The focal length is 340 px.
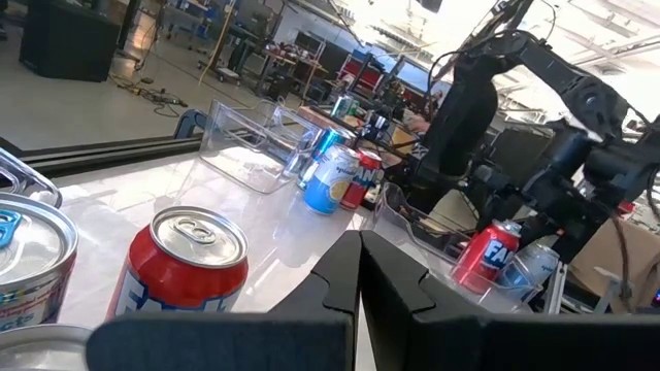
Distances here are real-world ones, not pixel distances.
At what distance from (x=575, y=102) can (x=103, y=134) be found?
283.6 cm

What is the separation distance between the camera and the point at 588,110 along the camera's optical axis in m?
0.48

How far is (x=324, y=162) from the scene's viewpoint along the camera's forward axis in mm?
597

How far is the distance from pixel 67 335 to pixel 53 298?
0.79 inches

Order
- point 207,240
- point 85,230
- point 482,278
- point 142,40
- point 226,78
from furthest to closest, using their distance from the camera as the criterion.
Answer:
point 226,78 → point 142,40 → point 482,278 → point 85,230 → point 207,240

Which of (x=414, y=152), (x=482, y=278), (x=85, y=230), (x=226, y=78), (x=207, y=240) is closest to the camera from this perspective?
(x=207, y=240)

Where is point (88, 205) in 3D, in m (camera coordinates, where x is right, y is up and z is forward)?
(-0.254, -0.018, 0.343)

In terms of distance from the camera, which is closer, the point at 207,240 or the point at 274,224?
the point at 207,240

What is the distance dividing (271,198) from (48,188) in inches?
14.72

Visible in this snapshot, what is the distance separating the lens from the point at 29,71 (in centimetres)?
281.6

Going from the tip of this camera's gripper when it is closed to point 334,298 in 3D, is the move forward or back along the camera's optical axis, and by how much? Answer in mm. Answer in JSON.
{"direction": "back", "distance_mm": 46}

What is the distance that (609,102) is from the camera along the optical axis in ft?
1.52

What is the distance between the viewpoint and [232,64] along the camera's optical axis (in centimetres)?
412.4

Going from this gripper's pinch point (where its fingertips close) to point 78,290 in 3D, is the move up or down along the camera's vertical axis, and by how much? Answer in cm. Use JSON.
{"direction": "down", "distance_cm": 6.0}

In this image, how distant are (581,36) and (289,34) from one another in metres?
3.29

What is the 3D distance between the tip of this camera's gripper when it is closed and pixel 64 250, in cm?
11.1

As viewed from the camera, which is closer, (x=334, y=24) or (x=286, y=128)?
(x=286, y=128)

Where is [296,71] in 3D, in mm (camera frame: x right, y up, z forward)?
(-447, 1451, 4145)

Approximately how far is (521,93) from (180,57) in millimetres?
3887

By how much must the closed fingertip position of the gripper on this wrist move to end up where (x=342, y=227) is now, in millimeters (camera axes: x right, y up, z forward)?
(8, -49, 472)

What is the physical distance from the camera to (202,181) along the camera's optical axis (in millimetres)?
497

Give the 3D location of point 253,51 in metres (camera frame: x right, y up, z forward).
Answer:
(-0.977, 1.692, 4.098)

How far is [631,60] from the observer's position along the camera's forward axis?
346.1 centimetres

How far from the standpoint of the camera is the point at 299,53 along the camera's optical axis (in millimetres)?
4096

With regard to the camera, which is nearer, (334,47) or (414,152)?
(414,152)

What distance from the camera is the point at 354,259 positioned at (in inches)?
3.21

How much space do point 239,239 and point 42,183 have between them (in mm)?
114
